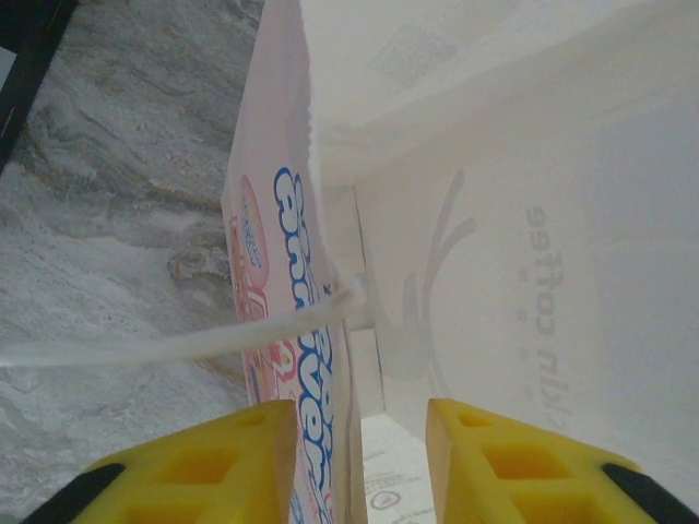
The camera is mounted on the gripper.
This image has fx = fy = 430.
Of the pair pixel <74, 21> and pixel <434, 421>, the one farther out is pixel <74, 21>.
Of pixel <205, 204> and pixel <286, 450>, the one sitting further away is pixel <205, 204>.
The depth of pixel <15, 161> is 11.9 inches.
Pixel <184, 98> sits 13.4 inches from the camera.
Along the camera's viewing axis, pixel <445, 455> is 3.0 inches out.
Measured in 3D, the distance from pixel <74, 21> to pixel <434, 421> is 15.2 inches.
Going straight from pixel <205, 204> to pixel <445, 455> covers 12.3 inches.
